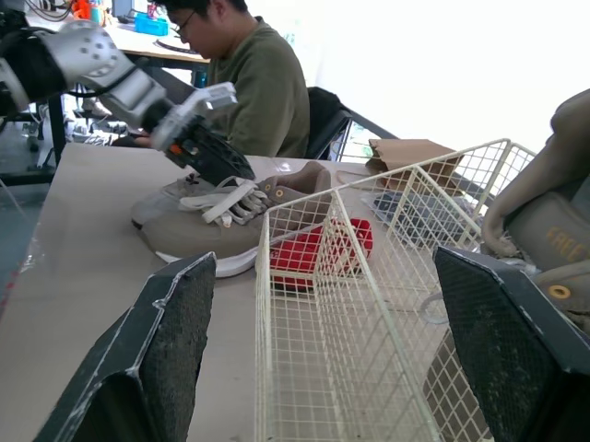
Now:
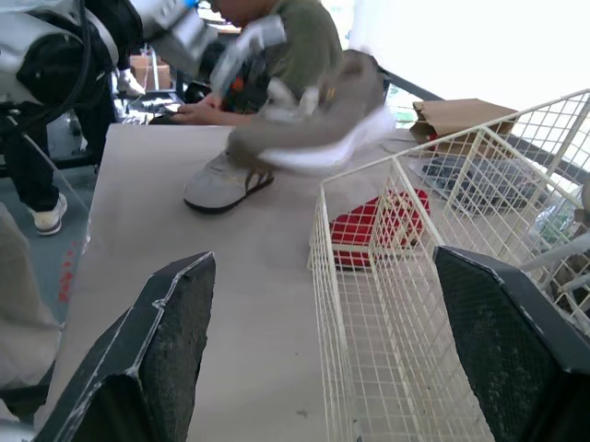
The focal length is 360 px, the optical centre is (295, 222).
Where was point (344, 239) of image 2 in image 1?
[289, 266]
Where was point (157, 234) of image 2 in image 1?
[103, 255]
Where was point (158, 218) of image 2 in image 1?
[106, 239]
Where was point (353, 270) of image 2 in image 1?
[296, 296]
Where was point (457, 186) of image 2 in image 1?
[395, 219]
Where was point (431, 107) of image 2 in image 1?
[386, 144]
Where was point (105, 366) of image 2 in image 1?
on the gripper
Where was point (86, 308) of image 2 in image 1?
[17, 329]
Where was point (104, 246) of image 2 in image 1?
[46, 265]
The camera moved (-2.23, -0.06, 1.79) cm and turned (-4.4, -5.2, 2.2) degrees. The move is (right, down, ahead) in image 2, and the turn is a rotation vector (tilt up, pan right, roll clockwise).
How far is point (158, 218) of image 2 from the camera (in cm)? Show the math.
In image 1: (106, 239)
Lens distortion: small
Corrected for the turn = (106, 239) rotated by (4.4, 5.2, -2.2) degrees = (146, 218)
Shift in x = 146 - 158 = -12 px
Pixels from centre = 146 - 295 = -149 px
Depth = (focal length * move right - pixels from centre * move ahead) / shift = (360 * (-2.23) - (-149) * 1.79) / (-12) = (-802.8 - (-266.71)) / (-12) = -536.09 / (-12) = 44.7 cm
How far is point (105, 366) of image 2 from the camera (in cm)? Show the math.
In image 1: it moves with the camera, so can't triangulate
Estimated depth ≈ 5.8 cm
